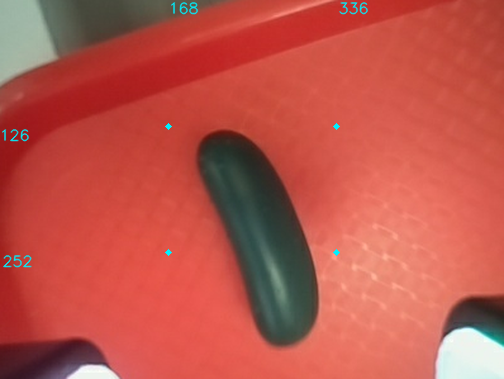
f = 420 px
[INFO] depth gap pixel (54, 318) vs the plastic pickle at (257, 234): 2.4 cm
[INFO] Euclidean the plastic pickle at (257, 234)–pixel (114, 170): 6.3 cm
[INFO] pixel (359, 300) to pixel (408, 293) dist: 2.1 cm
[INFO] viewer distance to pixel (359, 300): 16.7 cm
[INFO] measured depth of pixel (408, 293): 16.7 cm
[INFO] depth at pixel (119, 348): 16.8 cm
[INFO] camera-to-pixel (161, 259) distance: 16.6 cm
